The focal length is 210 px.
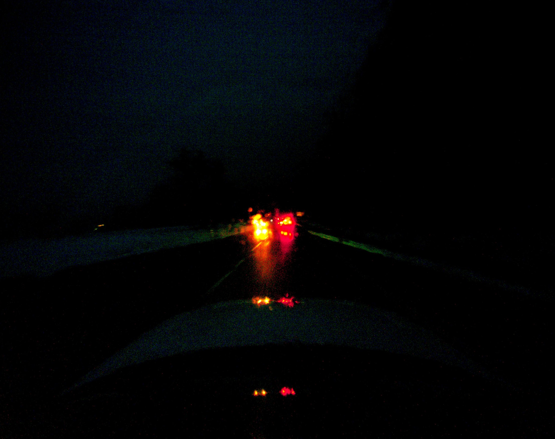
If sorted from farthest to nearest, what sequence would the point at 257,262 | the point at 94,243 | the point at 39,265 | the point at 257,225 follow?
1. the point at 257,225
2. the point at 94,243
3. the point at 39,265
4. the point at 257,262

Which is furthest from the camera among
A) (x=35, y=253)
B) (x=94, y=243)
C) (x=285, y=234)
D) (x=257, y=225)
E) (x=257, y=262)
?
(x=257, y=225)

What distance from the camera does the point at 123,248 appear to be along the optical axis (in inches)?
504

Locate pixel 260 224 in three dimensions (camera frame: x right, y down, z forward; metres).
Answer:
(-3.98, 1.19, 39.49)

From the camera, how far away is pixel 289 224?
1307 inches

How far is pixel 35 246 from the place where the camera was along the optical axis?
1548cm

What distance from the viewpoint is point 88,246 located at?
1413cm

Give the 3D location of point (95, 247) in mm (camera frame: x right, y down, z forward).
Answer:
(-11652, 1815, 13013)

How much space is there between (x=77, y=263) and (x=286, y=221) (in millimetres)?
26524

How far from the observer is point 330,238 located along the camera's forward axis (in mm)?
14690

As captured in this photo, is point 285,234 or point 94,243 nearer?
point 94,243

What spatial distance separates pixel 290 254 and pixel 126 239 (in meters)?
16.1

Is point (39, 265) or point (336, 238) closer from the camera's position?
point (39, 265)

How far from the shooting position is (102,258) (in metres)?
10.7

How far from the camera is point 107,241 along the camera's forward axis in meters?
17.4

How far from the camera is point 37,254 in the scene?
36.3ft

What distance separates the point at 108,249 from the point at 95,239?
995 cm

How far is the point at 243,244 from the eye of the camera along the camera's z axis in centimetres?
1359

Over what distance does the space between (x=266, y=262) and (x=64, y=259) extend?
32.0 feet

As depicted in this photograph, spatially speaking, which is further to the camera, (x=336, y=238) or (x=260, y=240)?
(x=260, y=240)

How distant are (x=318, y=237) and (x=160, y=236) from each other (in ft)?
42.5

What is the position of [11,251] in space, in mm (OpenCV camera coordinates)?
(-16287, 1954, 12543)

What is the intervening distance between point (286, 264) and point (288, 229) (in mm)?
26097
